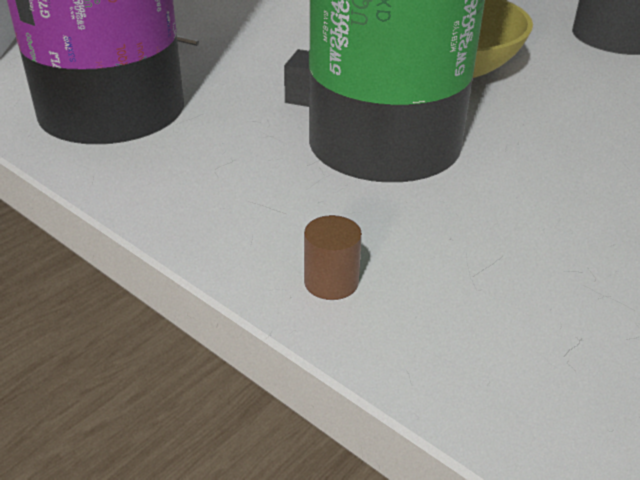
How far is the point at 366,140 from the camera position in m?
0.329

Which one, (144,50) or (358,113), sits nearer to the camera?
(358,113)

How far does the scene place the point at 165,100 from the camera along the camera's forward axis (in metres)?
0.370

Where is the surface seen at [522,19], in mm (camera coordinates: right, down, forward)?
(116, -127, 426)

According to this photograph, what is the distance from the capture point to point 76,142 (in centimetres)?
36.4

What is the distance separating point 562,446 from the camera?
0.228 meters

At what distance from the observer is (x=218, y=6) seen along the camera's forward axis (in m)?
0.508

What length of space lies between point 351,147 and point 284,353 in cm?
11.5

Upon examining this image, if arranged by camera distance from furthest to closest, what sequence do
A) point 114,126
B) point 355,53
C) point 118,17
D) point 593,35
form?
1. point 593,35
2. point 114,126
3. point 118,17
4. point 355,53

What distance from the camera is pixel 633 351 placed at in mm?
259

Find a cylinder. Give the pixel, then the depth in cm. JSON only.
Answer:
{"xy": [332, 257], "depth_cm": 26.5}

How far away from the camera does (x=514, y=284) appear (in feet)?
0.940

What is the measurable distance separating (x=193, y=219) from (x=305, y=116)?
0.102m

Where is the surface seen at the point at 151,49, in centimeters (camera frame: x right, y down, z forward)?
(-7.9, -9.0, 34.9)

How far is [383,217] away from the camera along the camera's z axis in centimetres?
31.9

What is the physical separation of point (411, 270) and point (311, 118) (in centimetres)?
10.0

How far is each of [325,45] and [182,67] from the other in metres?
0.144

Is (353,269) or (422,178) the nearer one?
(353,269)
